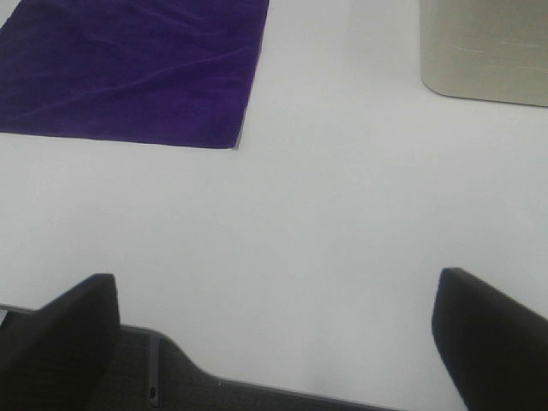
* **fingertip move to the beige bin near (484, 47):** right: 206 mm / up: 53 mm / forward: 326 mm
